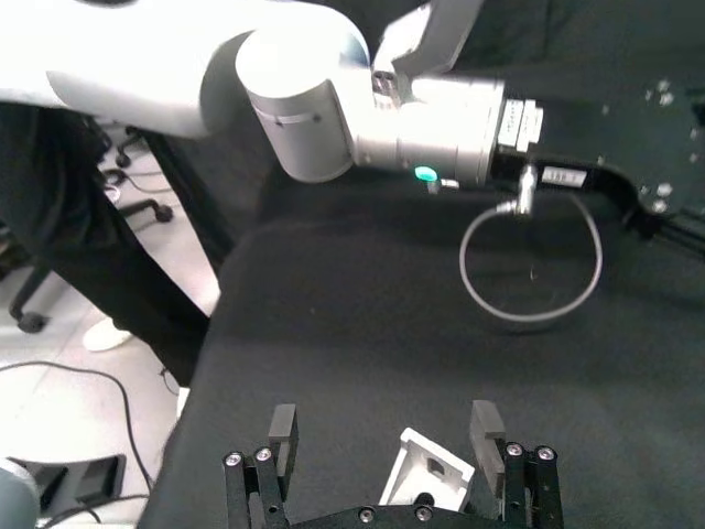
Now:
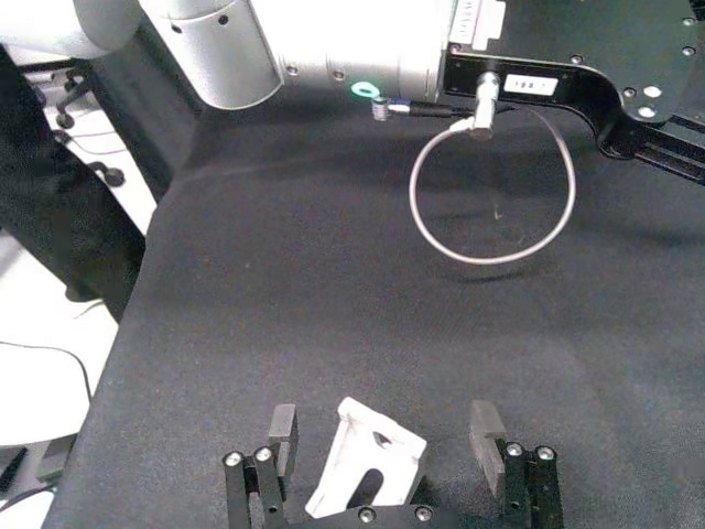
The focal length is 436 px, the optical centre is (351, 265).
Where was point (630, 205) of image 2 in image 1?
[654, 273]
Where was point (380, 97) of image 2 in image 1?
[437, 179]
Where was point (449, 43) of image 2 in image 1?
[497, 144]
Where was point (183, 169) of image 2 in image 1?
[253, 222]
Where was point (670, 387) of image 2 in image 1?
[689, 439]
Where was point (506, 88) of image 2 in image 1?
[543, 179]
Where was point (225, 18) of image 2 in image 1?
[318, 117]
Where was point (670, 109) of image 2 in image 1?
[679, 204]
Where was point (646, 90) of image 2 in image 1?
[659, 187]
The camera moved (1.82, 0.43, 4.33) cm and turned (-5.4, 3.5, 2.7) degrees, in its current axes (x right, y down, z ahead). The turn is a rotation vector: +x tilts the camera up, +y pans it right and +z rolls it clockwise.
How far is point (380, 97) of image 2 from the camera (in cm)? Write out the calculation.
Match in image 1: (437, 179)
Lens distortion: small
With the camera's turn undone = (437, 179) rotated by (5.4, -3.5, -2.7) degrees = (406, 133)
Parallax in y = 133 - 97 = 36 px
Pixels from centre = 133 - 265 = -132 px
Depth = (focal length · move down - pixels from centre · move ahead) / parallax = (436 · 0.43 - (-132) · 4.33) / 36 = (187.48 - (-571.56)) / 36 = 759.04 / 36 = 21.1 cm
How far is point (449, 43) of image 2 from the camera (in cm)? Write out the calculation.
Match in image 1: (497, 144)
Lens distortion: small
With the camera's turn undone = (497, 144) rotated by (5.4, -3.5, -2.7) degrees = (465, 95)
Parallax in y = 95 - 43 = 52 px
Pixels from centre = 95 - 265 = -170 px
Depth = (focal length · move down - pixels from centre · move ahead) / parallax = (436 · 0.43 - (-170) · 4.33) / 52 = (187.48 - (-736.1)) / 52 = 923.58 / 52 = 17.8 cm
